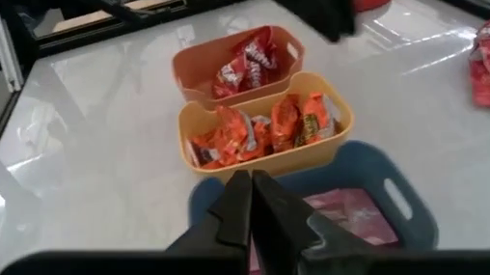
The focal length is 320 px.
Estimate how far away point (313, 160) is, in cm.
26.8
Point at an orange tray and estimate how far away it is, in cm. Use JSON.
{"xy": [200, 60], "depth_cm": 42.3}
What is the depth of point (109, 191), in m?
0.341
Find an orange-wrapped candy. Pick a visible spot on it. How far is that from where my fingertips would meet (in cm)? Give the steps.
Where the fingertips would meet: at (254, 187), depth ≈ 10.9 cm
Orange-wrapped candy: at (285, 111), depth ≈ 32.5 cm
Forward = object depth - fingertip depth = 32.5 - 10.9 = 21.6 cm
Right of the fingertips ≈ 5.3 cm
Down from the fingertips ≈ -4.2 cm
Total distance = √(forward² + right² + down²) = √(21.6² + 5.3² + (-4.2)²) = 22.6 cm
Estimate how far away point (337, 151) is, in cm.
26.4
